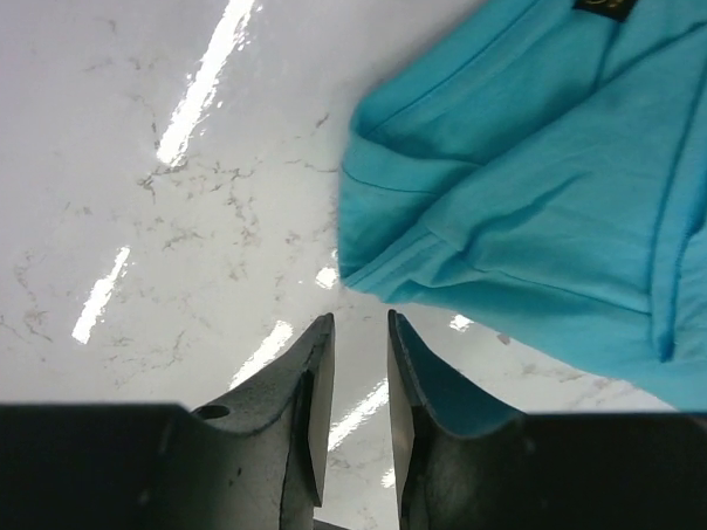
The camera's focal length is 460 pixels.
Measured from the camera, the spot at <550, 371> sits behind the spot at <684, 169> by 85 millimetres.
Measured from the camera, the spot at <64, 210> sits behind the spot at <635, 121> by 29 millimetres.
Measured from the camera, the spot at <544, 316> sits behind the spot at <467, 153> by 31 millimetres.
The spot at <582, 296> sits 213 millimetres from the camera.
